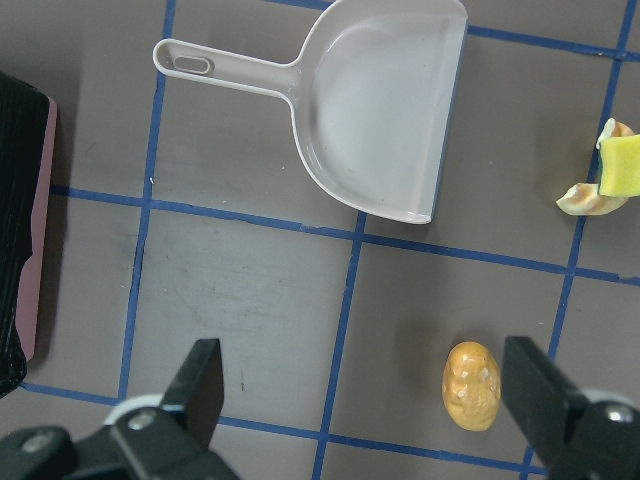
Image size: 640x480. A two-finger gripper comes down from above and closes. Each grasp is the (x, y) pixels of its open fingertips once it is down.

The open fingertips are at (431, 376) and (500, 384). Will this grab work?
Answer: Yes

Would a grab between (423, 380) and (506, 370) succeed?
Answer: Yes

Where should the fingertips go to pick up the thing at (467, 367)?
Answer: [[432, 384], [496, 383]]

